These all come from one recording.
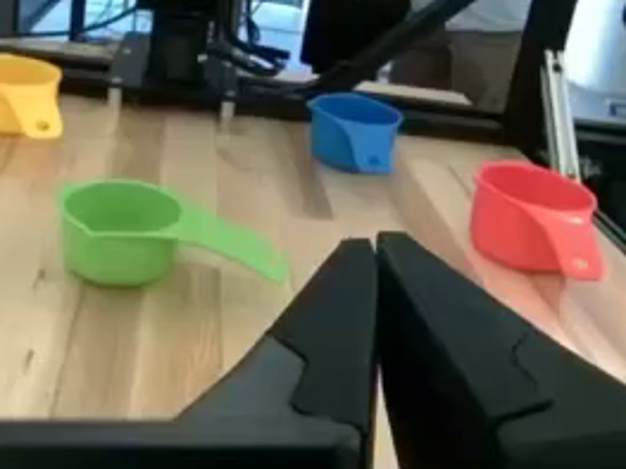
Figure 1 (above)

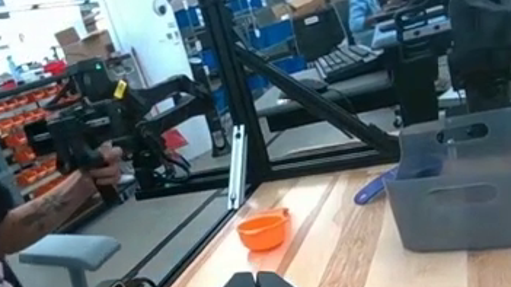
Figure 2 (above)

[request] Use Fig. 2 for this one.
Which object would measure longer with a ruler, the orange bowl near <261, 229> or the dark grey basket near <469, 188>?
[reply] The dark grey basket
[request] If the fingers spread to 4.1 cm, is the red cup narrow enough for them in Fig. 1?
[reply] No
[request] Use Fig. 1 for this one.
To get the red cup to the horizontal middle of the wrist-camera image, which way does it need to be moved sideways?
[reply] Left
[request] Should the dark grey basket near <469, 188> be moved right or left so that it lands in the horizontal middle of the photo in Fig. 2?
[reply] Left
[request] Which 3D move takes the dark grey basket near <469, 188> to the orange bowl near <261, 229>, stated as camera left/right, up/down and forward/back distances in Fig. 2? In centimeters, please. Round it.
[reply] 17 cm left; 4 cm down; 15 cm forward
